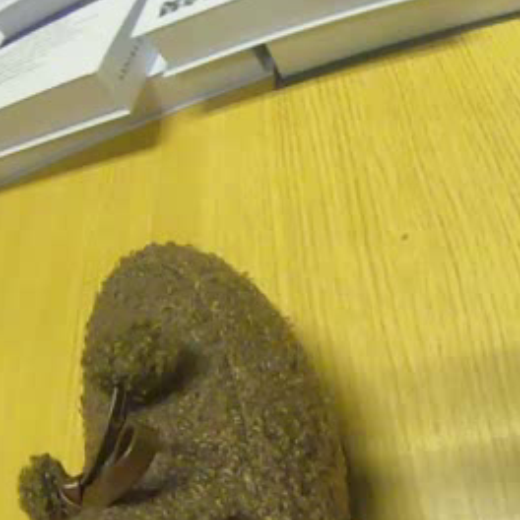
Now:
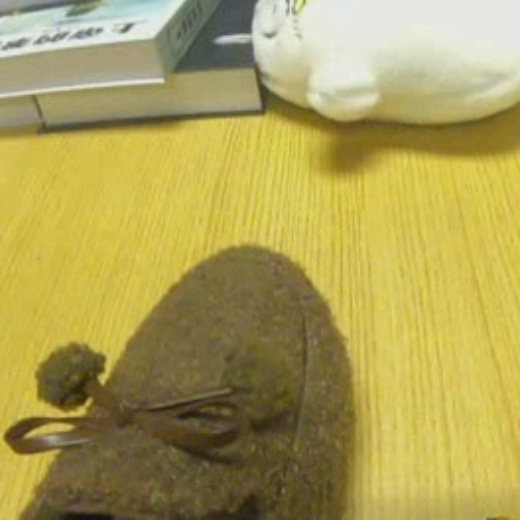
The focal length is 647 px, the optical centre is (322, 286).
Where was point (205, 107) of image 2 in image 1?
[484, 13]
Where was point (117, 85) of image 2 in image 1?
[388, 5]
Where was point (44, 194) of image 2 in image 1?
[356, 148]
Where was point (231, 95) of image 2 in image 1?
out of view
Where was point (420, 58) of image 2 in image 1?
out of view
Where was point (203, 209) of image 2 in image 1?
out of view
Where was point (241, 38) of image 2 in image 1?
out of view
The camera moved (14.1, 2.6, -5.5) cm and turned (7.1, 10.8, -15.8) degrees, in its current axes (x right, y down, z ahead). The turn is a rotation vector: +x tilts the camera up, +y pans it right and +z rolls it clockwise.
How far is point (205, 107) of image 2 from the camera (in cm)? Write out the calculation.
In image 1: (484, 13)
Lens distortion: too large to triangulate
Depth by eye ≈ 40.1 cm
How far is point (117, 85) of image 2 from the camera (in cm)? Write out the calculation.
In image 1: (388, 5)
Lens distortion: too large to triangulate
Depth by eye ≈ 37.8 cm
